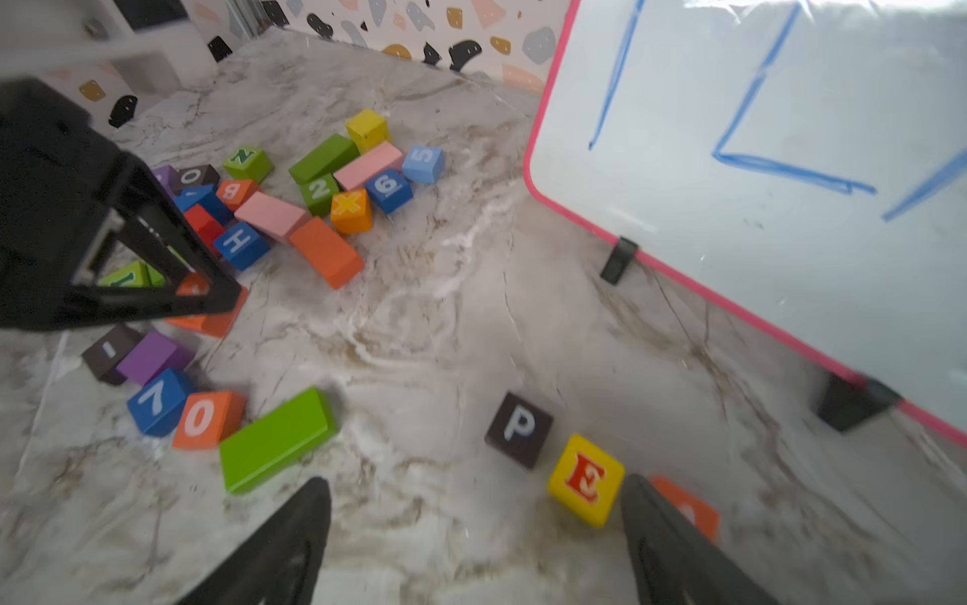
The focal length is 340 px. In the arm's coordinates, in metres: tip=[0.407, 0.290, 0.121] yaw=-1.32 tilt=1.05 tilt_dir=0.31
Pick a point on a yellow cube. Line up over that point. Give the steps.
Yellow cube: at (589, 473)
Spot straight below the gripper: (499, 516)
Error right in the picture: about 0.046 m
Error up in the picture: about 0.016 m
Picture right, in the arm's axes = (cos(yaw), sin(yaw)) = (cos(-1.32), sin(-1.32)) = (0.248, -0.969)
Picture up, in the arm's axes = (-sin(yaw), cos(yaw)) = (0.969, 0.248)
Move = error right * picture right + error up * picture up = 0.046 * (0.248, -0.969) + 0.016 * (0.969, 0.248) = (0.027, -0.041) m
New position = tip + move = (0.407, 0.290) + (0.027, -0.041) = (0.434, 0.249) m
Distance to move = sqrt(0.027^2 + (-0.041)^2) = 0.049 m
Lined up already (within 0.02 m)? 0.049 >= 0.02, so no
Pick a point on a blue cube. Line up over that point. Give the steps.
Blue cube: at (156, 406)
Spot straight below the gripper: (499, 516)
Error right in the picture: about -0.211 m
Error up in the picture: about 0.053 m
Picture right, in the arm's axes = (cos(yaw), sin(yaw)) = (cos(-1.32), sin(-1.32)) = (0.248, -0.969)
Picture up, in the arm's axes = (-sin(yaw), cos(yaw)) = (0.969, 0.248)
Move = error right * picture right + error up * picture up = -0.211 * (0.248, -0.969) + 0.053 * (0.969, 0.248) = (-0.001, 0.218) m
New position = tip + move = (0.407, 0.290) + (-0.001, 0.218) = (0.406, 0.508) m
Distance to move = sqrt((-0.001)^2 + 0.218^2) = 0.218 m
Lined up already (within 0.02 m)? 0.218 >= 0.02, so no
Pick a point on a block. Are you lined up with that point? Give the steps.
Block: at (273, 442)
Spot straight below the gripper: (499, 516)
Error right in the picture: about -0.128 m
Error up in the picture: about 0.033 m
Picture right, in the arm's axes = (cos(yaw), sin(yaw)) = (cos(-1.32), sin(-1.32)) = (0.248, -0.969)
Picture up, in the arm's axes = (-sin(yaw), cos(yaw)) = (0.969, 0.248)
Move = error right * picture right + error up * picture up = -0.128 * (0.248, -0.969) + 0.033 * (0.969, 0.248) = (0.000, 0.132) m
New position = tip + move = (0.407, 0.290) + (0.000, 0.132) = (0.407, 0.422) m
Distance to move = sqrt(0.000^2 + 0.132^2) = 0.132 m
Lined up (within 0.02 m)? 0.132 >= 0.02, so no
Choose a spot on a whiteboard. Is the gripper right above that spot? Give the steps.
Whiteboard: at (773, 162)
Spot straight below the gripper: (499, 516)
Error right in the picture: about 0.150 m
Error up in the picture: about 0.141 m
Picture right, in the arm's axes = (cos(yaw), sin(yaw)) = (cos(-1.32), sin(-1.32)) = (0.248, -0.969)
Picture up, in the arm's axes = (-sin(yaw), cos(yaw)) = (0.969, 0.248)
Move = error right * picture right + error up * picture up = 0.150 * (0.248, -0.969) + 0.141 * (0.969, 0.248) = (0.174, -0.110) m
New position = tip + move = (0.407, 0.290) + (0.174, -0.110) = (0.581, 0.180) m
Distance to move = sqrt(0.174^2 + (-0.110)^2) = 0.206 m
Lined up (within 0.02 m)? 0.206 >= 0.02, so no
